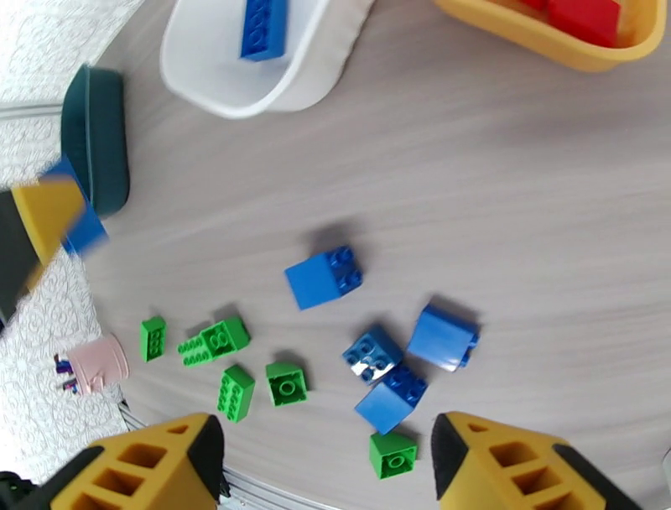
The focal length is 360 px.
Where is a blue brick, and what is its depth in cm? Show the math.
Position in the image: (373, 355)
Edges: (354, 371), (392, 339)
Size in pixels = √((392 − 354)² + (371 − 339)²) = 50 px
True size ≈ 3.6 cm
Distance from the camera = focal length × true size / size in pixels = 360 × 3.6 / 50 = 25.9 cm
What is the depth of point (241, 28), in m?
0.263
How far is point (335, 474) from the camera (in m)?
0.319
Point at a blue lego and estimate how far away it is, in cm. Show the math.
Position in the image: (330, 275)
Edges: (291, 290), (355, 265)
Size in pixels = √((355 − 291)² + (290 − 265)²) = 69 px
True size ≈ 4.8 cm
Distance from the camera = focal length × true size / size in pixels = 360 × 4.8 / 69 = 25.0 cm
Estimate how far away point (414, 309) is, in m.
0.239
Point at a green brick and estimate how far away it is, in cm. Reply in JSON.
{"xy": [236, 390], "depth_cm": 33.3}
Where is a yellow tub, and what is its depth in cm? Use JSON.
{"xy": [511, 20], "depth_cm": 11.2}
